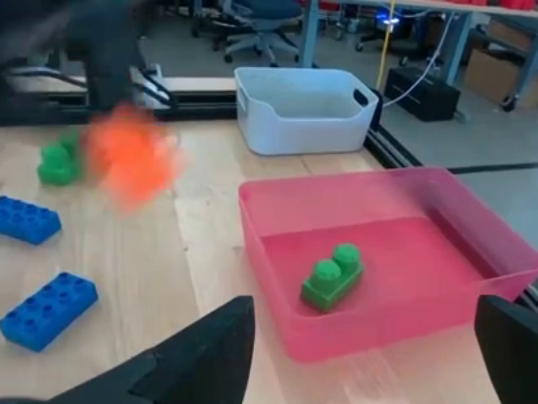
Prompt: Suppose an object were set at the exact midpoint of the green block at column 336, row 277 and the blue block at column 34, row 323. Would it show up right of the green block at column 336, row 277 in the image?
Response: No

Prompt: If the blue block at column 34, row 323 slides left in the image, does the sideways gap between it and the green block at column 336, row 277 get smaller?
Response: No

Prompt: A person stands in front of the camera, facing it. Which of their hands, right or left, is farther from the pink tray at column 446, row 255?
Response: Right

